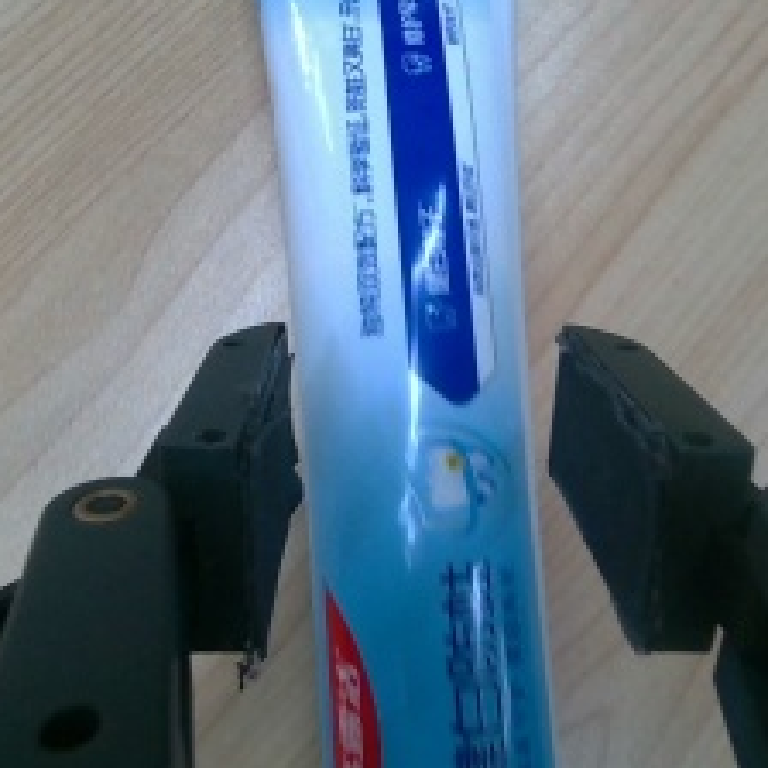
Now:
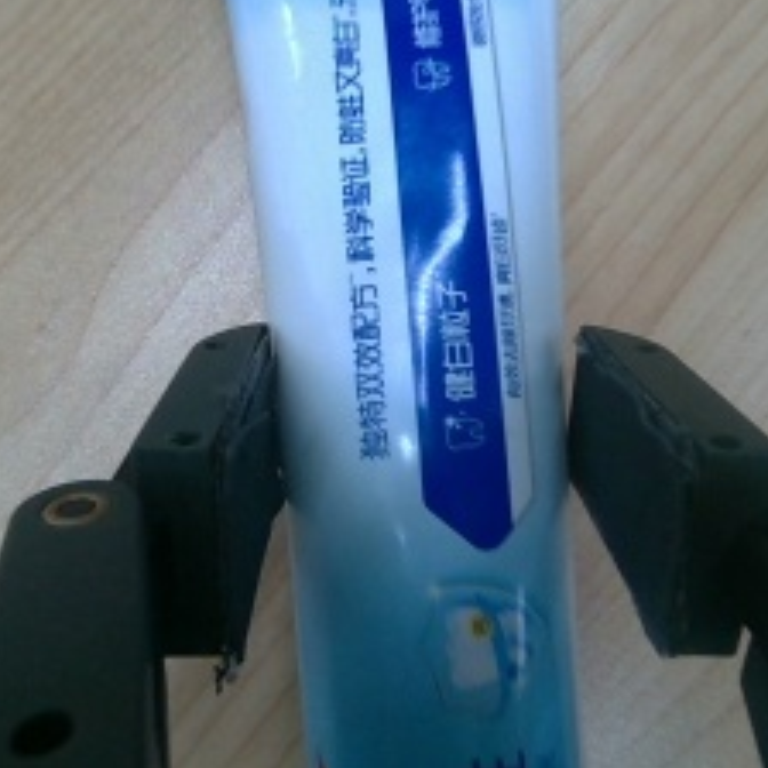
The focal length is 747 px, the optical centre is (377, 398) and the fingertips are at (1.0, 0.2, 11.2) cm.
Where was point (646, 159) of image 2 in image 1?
[591, 145]
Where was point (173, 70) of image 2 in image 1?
[214, 74]
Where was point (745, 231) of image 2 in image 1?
[672, 201]
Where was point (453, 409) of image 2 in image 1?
[432, 300]
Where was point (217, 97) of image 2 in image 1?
[250, 94]
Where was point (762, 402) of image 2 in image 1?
[686, 344]
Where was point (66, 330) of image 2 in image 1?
[117, 276]
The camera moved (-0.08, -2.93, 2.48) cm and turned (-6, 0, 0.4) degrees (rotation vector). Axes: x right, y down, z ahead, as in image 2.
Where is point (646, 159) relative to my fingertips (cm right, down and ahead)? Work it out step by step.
Match in image 1: (591, 145)
Lens distortion: small
With the camera's turn undone = (591, 145) rotated by (6, 0, -0.4) degrees = (598, 53)
Parallax in y = 53 - 159 = -106 px
Pixels from centre = 53 - 398 = -345 px
Depth = (focal length * move down - pixels from centre * move ahead) / parallax = (747 * (-2.93) - (-345) * 2.48) / (-106) = (-2188.71 - (-855.6)) / (-106) = -1333.11 / (-106) = 12.6 cm
Right of the camera = (x - centre x) * depth / focal length = (646 - 377) * 12.6 / 747 = 4.5 cm
Down from the camera = (y - centre y) * depth / focal length = (159 - 398) * 12.6 / 747 = -4.0 cm
Offset = (right, down, depth) - fingertips = (4.5, -4.0, 12.6) - (1.0, 0.2, 11.2) = (3.5, -4.2, 1.4) cm
Would the fingertips close on that exact spot? no
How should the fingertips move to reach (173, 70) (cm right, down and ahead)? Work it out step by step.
Match in image 1: (214, 74)
Lens distortion: small
With the camera's turn undone = (214, 74) rotated by (6, 0, -0.4) degrees = (203, -22)
Parallax in y = -22 - 70 = -92 px
Pixels from centre = -22 - 398 = -420 px
Depth = (focal length * move down - pixels from centre * move ahead) / parallax = (747 * (-2.93) - (-420) * 2.48) / (-92) = (-2188.71 - (-1041.6)) / (-92) = -1147.11 / (-92) = 12.5 cm
Right of the camera = (x - centre x) * depth / focal length = (173 - 377) * 12.5 / 747 = -3.4 cm
Down from the camera = (y - centre y) * depth / focal length = (70 - 398) * 12.5 / 747 = -5.5 cm
Offset = (right, down, depth) - fingertips = (-3.4, -5.5, 12.5) - (1.0, 0.2, 11.2) = (-4.4, -5.7, 1.3) cm
Would the fingertips close on that exact spot? no
